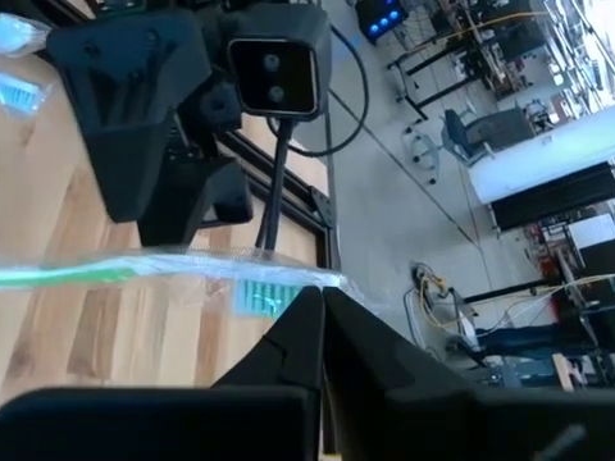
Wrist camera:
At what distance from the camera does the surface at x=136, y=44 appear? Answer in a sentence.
Along the camera's viewing axis, the surface at x=136, y=44 is 15.4 cm out.
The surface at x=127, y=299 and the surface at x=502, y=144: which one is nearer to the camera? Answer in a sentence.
Comparing the surface at x=127, y=299 with the surface at x=502, y=144, the nearer to the camera is the surface at x=127, y=299.
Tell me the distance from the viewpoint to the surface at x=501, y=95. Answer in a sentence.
The distance from the camera to the surface at x=501, y=95 is 479.8 cm.
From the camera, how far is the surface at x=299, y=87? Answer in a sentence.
Looking through the camera, the surface at x=299, y=87 is about 21.6 cm away.
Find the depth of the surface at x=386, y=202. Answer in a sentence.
The surface at x=386, y=202 has a depth from the camera of 343.3 cm.
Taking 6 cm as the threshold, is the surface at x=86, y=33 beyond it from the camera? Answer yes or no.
Yes
